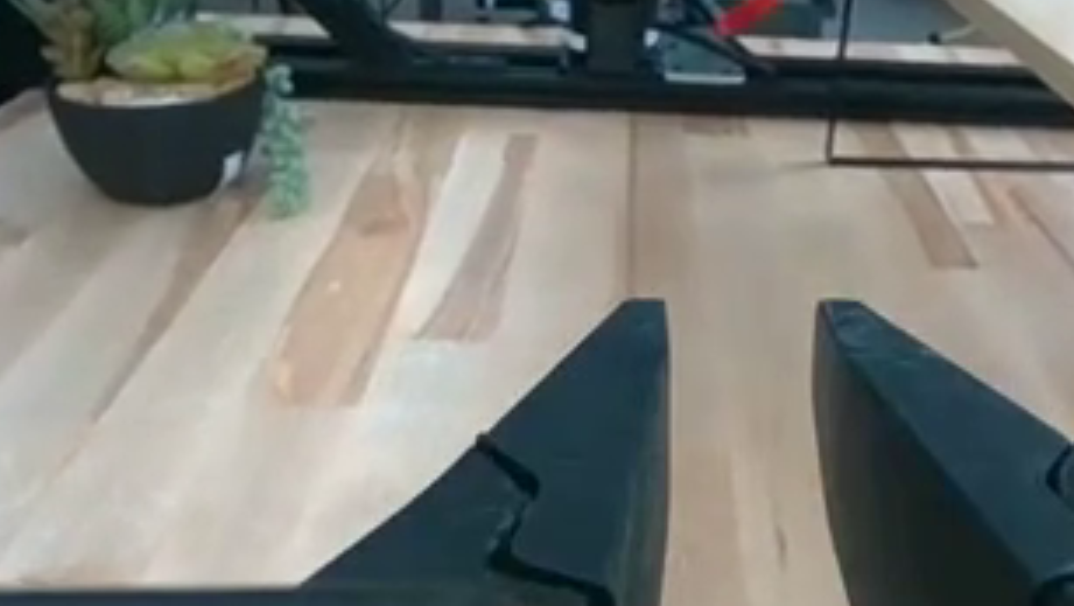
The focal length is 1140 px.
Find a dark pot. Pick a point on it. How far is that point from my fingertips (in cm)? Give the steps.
Where the fingertips would meet: at (769, 359), depth ≈ 10.9 cm
Dark pot: at (155, 155), depth ≈ 52.6 cm
Forward = object depth - fingertip depth = 52.6 - 10.9 = 41.7 cm
Right of the fingertips ≈ -24.4 cm
Down from the fingertips ≈ -2.3 cm
Total distance = sqrt(forward^2 + right^2 + down^2) = sqrt(41.7^2 + (-24.4)^2 + (-2.3)^2) = 48.4 cm
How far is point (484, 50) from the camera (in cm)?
74.1
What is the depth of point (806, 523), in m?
0.361
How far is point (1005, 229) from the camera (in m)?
0.576
